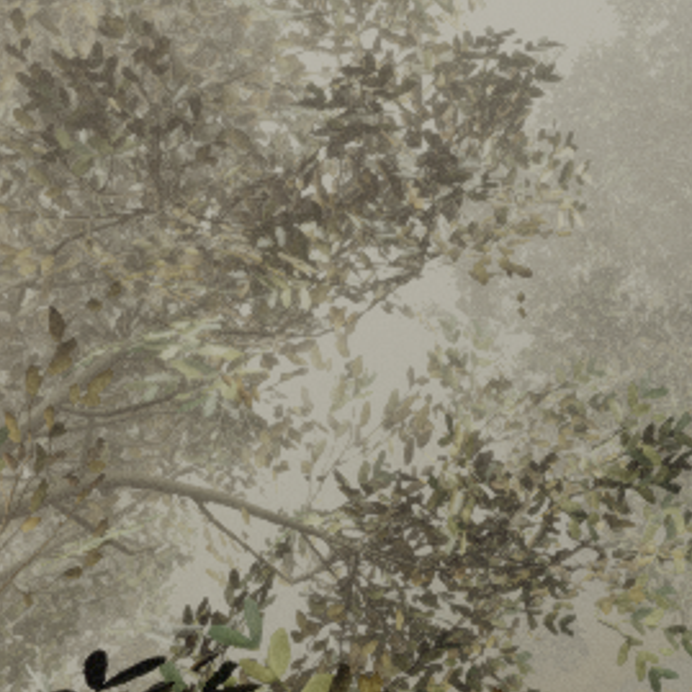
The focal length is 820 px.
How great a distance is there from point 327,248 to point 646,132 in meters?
14.2

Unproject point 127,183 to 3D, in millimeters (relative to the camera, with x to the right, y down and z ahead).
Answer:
(-2157, -1673, 8260)

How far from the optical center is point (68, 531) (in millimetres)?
9066

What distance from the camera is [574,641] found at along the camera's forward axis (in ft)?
96.3

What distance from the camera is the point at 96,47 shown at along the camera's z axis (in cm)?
431

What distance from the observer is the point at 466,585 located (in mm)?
7936

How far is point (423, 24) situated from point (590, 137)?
529 inches

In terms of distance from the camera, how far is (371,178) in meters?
5.41

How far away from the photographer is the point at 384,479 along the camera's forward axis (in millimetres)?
7891

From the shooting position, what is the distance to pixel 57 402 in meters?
6.76

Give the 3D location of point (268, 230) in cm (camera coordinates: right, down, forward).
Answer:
(-45, -73, 494)

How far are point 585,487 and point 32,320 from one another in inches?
214

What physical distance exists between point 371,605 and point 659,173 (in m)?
12.3

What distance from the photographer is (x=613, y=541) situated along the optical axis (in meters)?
16.0

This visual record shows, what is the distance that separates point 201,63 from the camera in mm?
6774

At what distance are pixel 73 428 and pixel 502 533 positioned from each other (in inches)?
141

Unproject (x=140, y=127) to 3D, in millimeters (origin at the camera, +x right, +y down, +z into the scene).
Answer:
(-1153, -1269, 4648)
